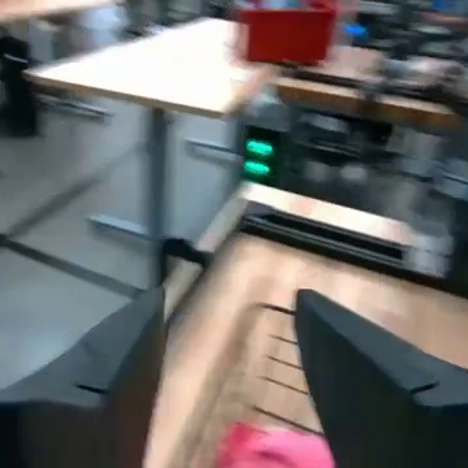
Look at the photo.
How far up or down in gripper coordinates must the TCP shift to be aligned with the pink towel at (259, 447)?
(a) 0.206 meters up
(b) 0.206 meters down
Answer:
(b) 0.206 meters down
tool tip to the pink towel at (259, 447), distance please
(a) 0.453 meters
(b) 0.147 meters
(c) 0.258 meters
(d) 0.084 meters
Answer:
(c) 0.258 meters
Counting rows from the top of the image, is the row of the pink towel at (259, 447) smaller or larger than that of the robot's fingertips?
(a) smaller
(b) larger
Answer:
(b) larger
